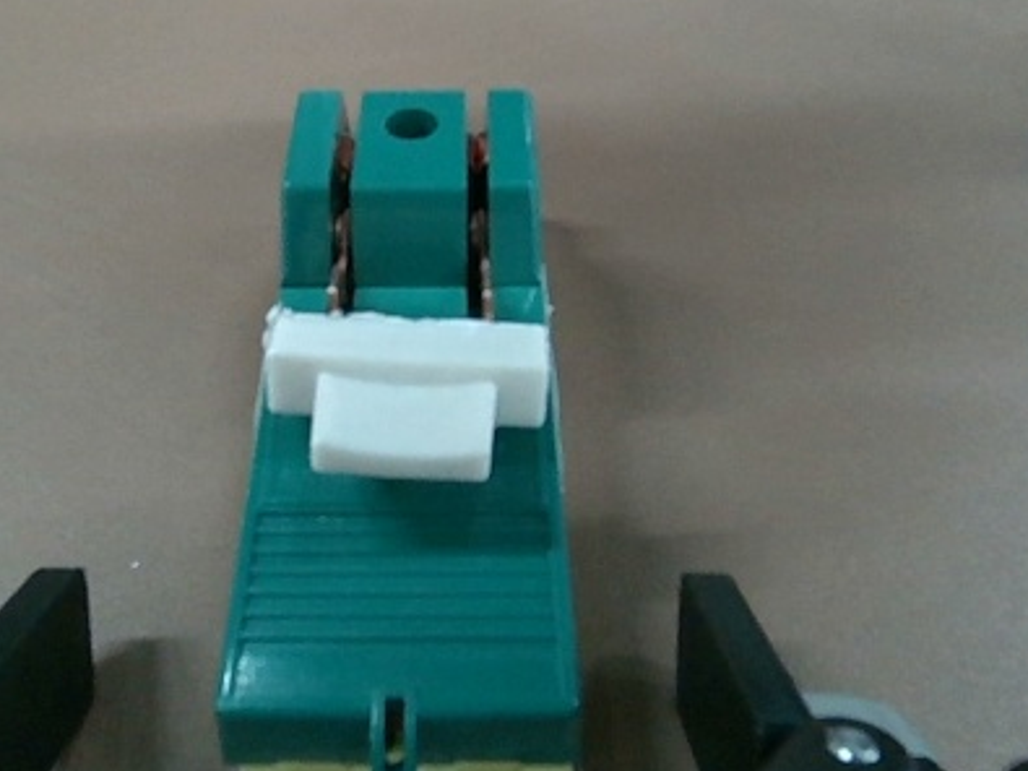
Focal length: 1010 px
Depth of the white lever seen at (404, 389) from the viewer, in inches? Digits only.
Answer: 5.2
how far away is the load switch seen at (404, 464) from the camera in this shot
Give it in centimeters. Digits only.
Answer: 12.5
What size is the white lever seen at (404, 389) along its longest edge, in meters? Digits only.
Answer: 0.037
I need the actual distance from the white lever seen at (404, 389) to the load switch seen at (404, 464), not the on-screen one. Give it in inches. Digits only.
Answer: 0.4
